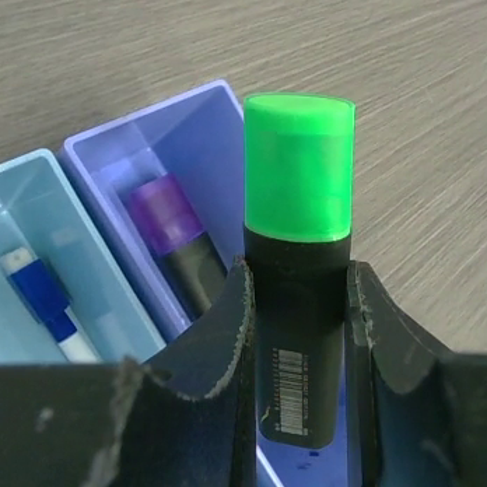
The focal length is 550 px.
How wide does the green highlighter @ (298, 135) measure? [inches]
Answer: 0.9 inches.
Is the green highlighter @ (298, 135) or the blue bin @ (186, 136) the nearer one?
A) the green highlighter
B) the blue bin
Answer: A
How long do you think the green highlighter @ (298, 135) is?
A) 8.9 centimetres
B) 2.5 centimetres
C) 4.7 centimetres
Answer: A
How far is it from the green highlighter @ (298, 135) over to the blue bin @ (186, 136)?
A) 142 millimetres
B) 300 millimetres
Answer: A
